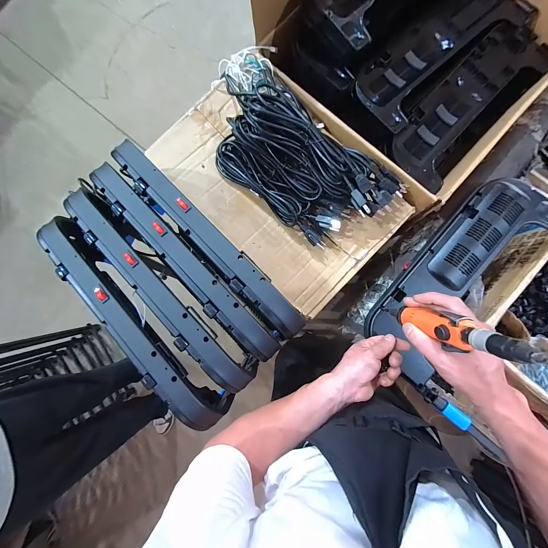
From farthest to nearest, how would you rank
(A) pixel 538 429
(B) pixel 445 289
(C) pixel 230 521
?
(B) pixel 445 289, (A) pixel 538 429, (C) pixel 230 521

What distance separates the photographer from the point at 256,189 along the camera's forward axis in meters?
0.511

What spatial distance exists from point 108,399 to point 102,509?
0.679m

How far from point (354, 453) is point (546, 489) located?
20.9 centimetres

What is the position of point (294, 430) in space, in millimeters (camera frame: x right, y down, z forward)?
(33, 256, 384)

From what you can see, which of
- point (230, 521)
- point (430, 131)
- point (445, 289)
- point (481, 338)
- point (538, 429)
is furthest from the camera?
point (430, 131)

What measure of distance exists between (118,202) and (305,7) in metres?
0.532

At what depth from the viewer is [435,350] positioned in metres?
0.320

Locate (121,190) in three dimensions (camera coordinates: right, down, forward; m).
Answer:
(-0.256, -0.140, 0.392)

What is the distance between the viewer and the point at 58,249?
1.268ft

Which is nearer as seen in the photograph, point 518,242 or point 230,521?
point 230,521

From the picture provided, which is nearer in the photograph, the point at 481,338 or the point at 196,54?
the point at 481,338

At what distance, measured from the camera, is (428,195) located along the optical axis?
0.478 m

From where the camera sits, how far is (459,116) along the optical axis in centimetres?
56.3

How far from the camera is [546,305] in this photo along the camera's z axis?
65.6cm

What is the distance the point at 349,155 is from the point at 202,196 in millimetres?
321

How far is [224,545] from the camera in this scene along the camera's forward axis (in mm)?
188

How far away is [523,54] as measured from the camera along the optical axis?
22.53 inches

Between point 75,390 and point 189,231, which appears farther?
point 75,390

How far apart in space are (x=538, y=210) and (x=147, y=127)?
1964mm

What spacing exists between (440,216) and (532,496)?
491mm

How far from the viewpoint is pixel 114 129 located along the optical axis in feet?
5.021

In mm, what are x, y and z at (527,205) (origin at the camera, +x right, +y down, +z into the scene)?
(525, -142, 485)
